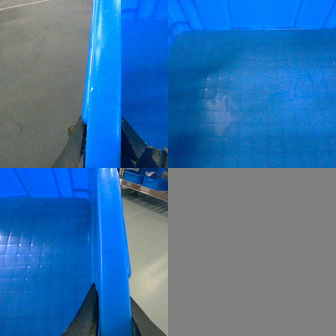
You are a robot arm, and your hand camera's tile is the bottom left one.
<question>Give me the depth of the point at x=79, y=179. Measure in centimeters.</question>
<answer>Approx. 25.6 cm.</answer>
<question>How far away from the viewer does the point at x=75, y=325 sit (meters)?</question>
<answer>Approx. 0.063 m.</answer>
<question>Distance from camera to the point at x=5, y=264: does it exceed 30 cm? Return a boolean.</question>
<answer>False</answer>
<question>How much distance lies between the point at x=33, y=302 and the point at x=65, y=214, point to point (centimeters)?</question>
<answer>Approx. 16.3 cm.</answer>
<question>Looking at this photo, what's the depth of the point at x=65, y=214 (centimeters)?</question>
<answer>Approx. 27.3 cm.</answer>
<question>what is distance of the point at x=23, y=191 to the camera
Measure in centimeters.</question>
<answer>Approx. 28.5 cm.</answer>
